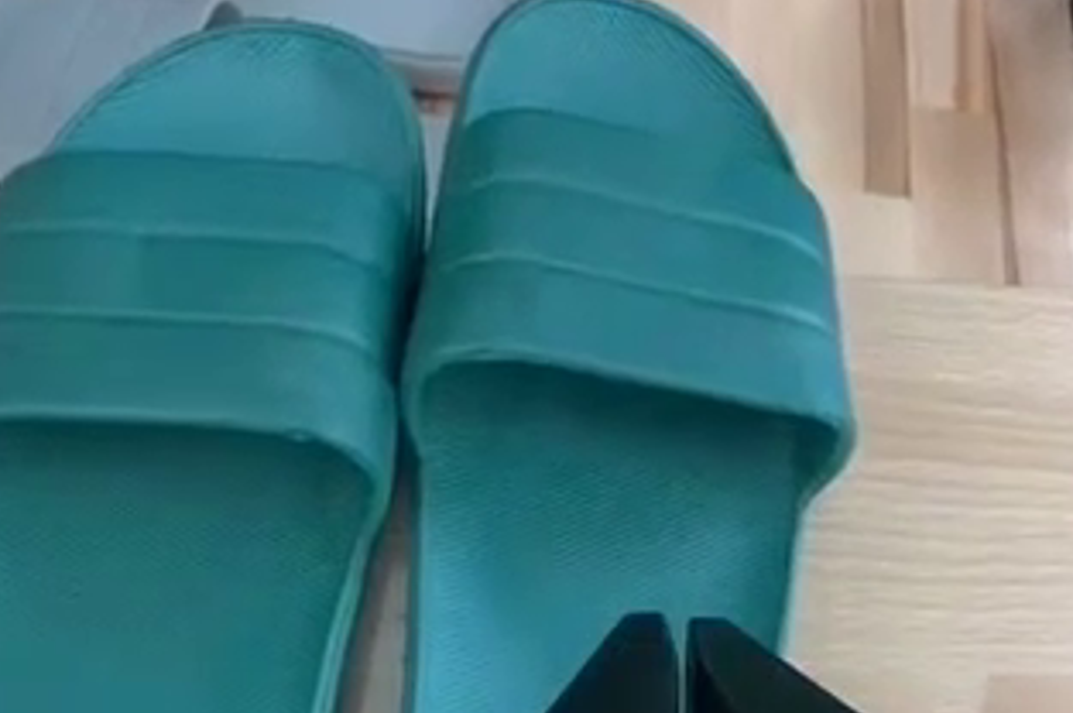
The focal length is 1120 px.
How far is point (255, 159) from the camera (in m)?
0.256
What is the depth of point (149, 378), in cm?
22.5
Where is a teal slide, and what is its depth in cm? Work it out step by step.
Pixel: (629, 423)
Edge pixels: (409, 417), (848, 420)
Apparent span = sqrt((848 - 409)^2 + (420 - 417)^2) = 439 px
Real span: about 9.9 cm
Distance = focal length * real span / apparent span = 1120 * 9.9 / 439 = 25.3 cm
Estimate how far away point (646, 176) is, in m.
0.265
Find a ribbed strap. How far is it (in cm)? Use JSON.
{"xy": [179, 282], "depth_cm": 23.6}
